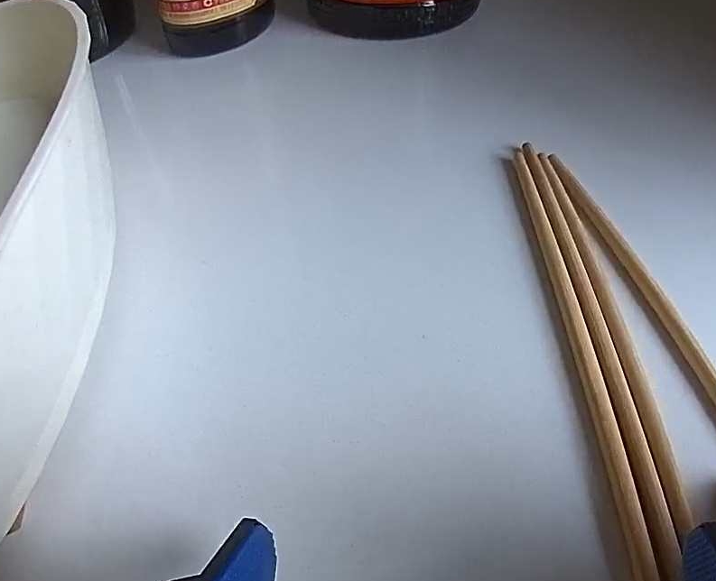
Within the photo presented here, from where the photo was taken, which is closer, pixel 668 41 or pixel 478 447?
pixel 478 447

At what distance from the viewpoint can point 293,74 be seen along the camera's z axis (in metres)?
0.267

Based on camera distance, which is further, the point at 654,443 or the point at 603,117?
the point at 603,117

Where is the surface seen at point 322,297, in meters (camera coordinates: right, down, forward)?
(-0.012, 0.002, 0.190)

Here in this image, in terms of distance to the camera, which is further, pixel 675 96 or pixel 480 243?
pixel 675 96

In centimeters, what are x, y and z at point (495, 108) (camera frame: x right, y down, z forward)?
(6.0, -8.6, 24.3)

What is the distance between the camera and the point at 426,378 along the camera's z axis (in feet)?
0.558

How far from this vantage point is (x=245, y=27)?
0.281m

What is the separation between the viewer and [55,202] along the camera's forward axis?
0.444 feet

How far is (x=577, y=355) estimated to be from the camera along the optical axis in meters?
0.167

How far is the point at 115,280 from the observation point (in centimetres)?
20.3

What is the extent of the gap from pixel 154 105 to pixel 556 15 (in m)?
0.235

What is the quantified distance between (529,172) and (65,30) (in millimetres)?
202

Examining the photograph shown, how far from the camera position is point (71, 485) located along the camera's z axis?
15.9 cm

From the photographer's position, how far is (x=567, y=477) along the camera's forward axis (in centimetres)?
14.8

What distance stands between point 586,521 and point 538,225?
107 millimetres

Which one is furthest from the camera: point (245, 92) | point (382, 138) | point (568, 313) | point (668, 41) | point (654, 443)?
point (668, 41)

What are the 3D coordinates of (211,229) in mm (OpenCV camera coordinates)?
(-58, -25, 212)

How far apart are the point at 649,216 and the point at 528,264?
62mm

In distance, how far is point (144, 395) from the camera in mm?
175

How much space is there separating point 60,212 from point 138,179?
10.0 cm

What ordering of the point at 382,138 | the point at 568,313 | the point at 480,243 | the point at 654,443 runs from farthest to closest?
the point at 382,138 > the point at 480,243 > the point at 568,313 > the point at 654,443

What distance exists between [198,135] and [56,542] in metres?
0.179
